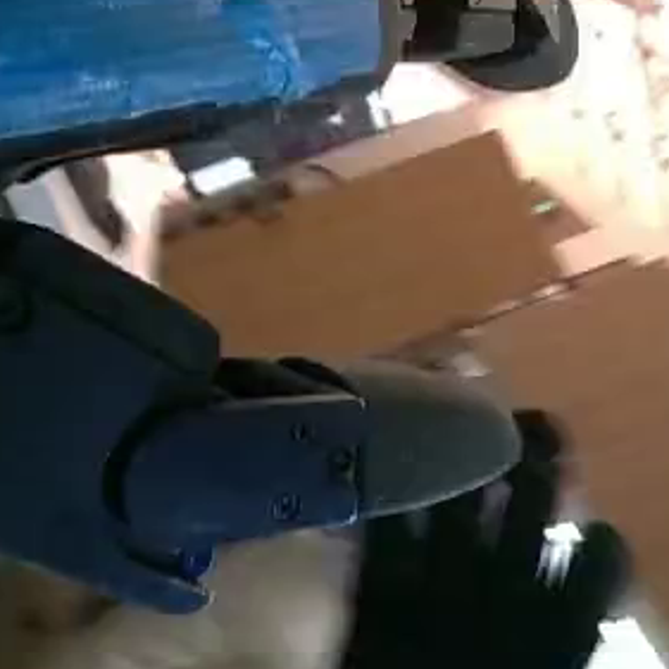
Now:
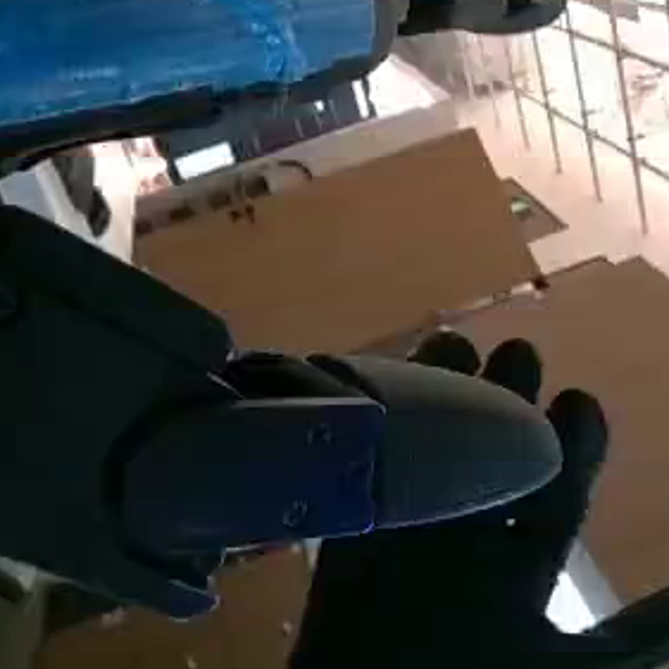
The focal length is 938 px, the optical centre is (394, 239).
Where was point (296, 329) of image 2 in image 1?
[319, 333]
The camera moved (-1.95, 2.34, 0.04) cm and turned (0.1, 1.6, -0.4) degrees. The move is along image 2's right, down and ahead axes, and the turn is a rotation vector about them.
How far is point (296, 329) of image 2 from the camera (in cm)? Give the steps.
In image 1: (319, 333)
Lens distortion: small
Corrected for the turn = (319, 333) rotated by (-0.1, -1.6, 0.4) degrees = (292, 334)
Shift in y = 334 − 329 = 5 px, too small to triangulate
Depth by eye ≈ 406.8 cm
